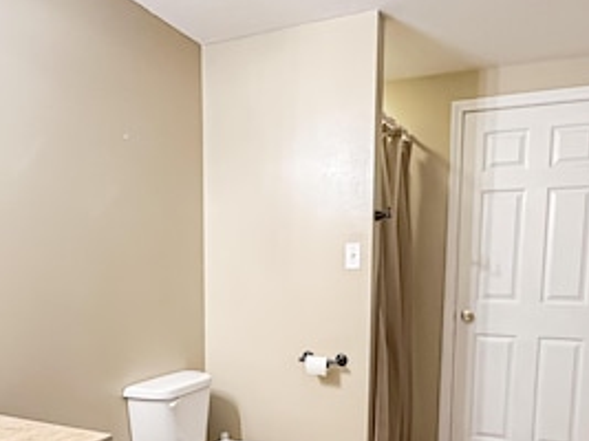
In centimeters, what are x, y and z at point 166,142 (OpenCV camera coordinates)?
(-58, -31, 251)

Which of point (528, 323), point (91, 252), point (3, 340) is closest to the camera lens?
point (3, 340)

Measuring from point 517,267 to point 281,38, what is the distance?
1.68 metres

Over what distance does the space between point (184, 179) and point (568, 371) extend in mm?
2212

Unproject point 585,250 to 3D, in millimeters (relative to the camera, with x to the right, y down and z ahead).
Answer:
(1472, 193, 2912)

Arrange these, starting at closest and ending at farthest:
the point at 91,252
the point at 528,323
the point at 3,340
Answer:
the point at 3,340 < the point at 91,252 < the point at 528,323

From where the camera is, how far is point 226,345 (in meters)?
2.64

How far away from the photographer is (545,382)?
2.91 metres

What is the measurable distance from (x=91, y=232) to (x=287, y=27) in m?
1.29

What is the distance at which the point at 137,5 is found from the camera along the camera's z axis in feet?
7.91

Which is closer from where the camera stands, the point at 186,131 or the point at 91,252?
the point at 91,252

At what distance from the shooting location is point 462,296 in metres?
3.11

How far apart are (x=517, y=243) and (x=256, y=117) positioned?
1.53m

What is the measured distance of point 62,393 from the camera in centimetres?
183

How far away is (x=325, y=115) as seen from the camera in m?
2.54

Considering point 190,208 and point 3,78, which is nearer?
point 3,78

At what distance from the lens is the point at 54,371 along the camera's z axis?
181cm

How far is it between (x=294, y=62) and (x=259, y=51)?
19cm

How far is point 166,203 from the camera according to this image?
2.47 metres

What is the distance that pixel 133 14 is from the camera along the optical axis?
238 centimetres

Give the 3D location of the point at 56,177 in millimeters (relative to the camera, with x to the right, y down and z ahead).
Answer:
(-837, -127, 1934)

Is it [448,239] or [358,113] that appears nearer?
[358,113]

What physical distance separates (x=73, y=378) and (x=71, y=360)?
7cm
